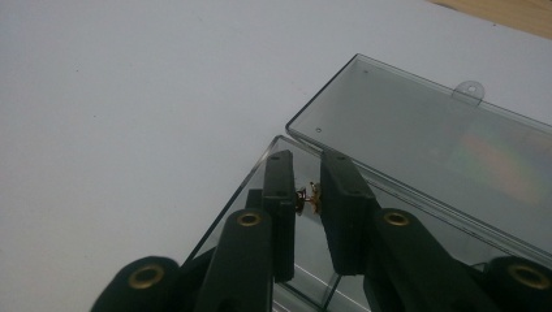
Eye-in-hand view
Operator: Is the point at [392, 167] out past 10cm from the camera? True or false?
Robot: True.
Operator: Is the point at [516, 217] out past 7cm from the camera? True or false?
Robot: True.
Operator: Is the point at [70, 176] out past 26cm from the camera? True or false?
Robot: False.
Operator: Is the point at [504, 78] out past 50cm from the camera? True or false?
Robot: False.
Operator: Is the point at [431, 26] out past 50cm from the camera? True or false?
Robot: False.
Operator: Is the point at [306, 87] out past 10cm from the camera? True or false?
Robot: True.
